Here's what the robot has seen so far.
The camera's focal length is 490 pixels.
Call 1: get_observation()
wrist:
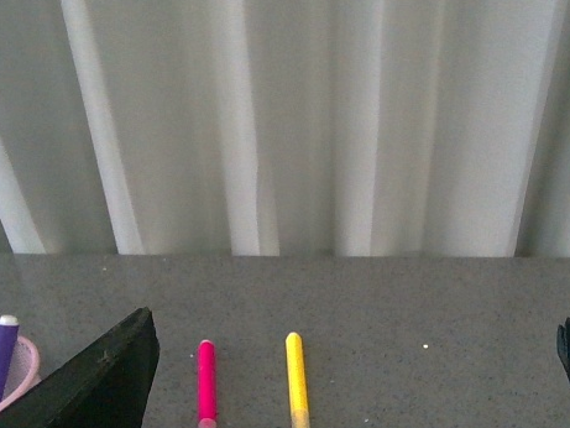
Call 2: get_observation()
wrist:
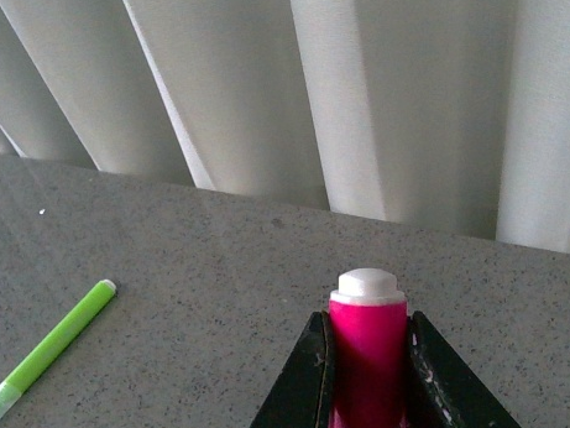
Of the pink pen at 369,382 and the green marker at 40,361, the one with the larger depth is the green marker.
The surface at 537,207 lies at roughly 32.9 cm from the camera.
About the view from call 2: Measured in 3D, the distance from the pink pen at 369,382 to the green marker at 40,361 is 33.0 cm.
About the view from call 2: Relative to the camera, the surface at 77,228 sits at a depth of 48.9 cm.
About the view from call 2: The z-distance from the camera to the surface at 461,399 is 7.0 cm.
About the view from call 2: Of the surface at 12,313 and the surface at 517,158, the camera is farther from the surface at 12,313.
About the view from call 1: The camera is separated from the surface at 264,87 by 55.1 cm.
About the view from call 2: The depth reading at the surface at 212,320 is 35.9 cm.
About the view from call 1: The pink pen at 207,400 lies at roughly 43.7 cm from the camera.
